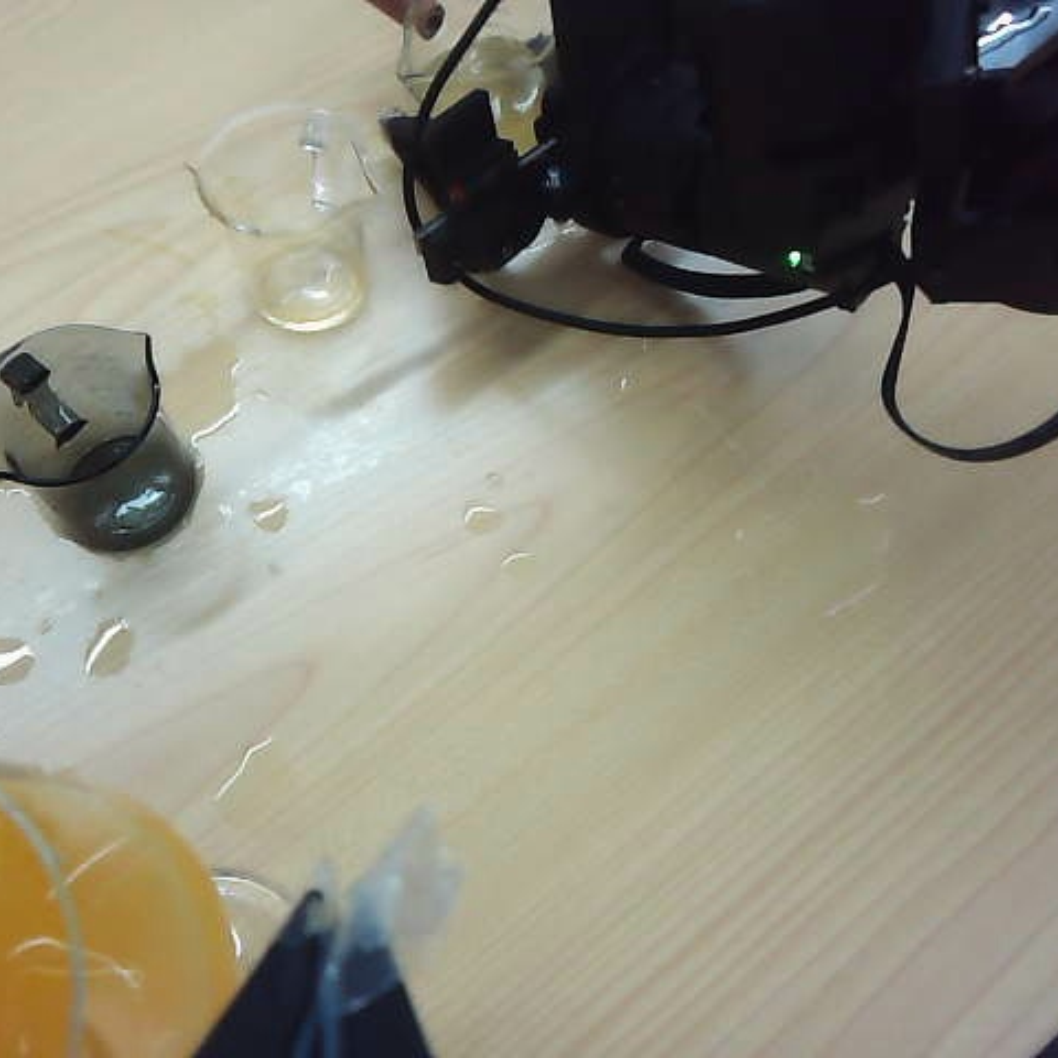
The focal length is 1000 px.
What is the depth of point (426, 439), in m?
0.38
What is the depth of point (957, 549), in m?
0.35
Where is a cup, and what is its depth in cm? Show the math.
Pixel: (283, 170)
Edges: (232, 247), (371, 179)
Span in the image = sqrt((371 - 232)^2 + (247 - 179)^2) = 155 px
True span: about 6.7 cm
Depth = focal length * true span / span in the image = 1000 * 6.7 / 155 = 43.2 cm
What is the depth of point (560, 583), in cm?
35.0
